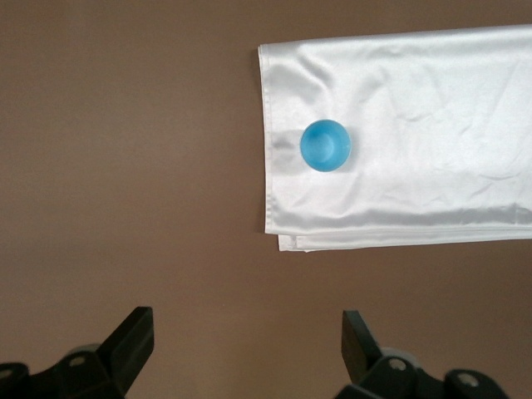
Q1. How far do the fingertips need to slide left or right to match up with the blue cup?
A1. Right 9.2 cm

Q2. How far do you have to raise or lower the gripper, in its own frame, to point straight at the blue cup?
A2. Up 12.5 cm

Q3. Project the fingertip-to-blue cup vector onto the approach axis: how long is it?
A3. About 31.0 cm

